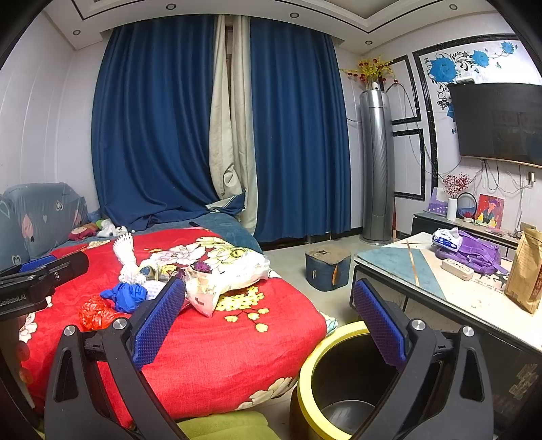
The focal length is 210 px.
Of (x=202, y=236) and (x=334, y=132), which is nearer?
(x=202, y=236)

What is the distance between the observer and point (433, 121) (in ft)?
4.844

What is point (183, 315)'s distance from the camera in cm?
28.3

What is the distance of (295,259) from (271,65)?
77.88 inches

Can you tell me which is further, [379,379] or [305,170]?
[305,170]

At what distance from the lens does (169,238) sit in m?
0.678

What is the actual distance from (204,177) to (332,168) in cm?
133.4

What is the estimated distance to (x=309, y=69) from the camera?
1.815 metres

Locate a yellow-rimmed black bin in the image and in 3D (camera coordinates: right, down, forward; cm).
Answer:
(335, 379), at (13.6, 32.3, 32.1)

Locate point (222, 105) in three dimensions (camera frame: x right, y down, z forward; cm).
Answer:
(-41.7, -104.8, 161.3)

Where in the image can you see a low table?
[474,298]

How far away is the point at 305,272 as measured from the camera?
5.381 ft

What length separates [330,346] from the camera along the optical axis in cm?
30.1

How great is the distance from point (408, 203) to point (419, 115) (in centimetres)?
104.5

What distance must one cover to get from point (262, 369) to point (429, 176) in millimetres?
2366

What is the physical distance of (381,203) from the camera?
2074mm

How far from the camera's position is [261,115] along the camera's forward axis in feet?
5.947

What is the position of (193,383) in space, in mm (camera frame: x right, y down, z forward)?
(-86, 181, 169)

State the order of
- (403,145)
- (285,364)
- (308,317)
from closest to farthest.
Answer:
1. (285,364)
2. (308,317)
3. (403,145)
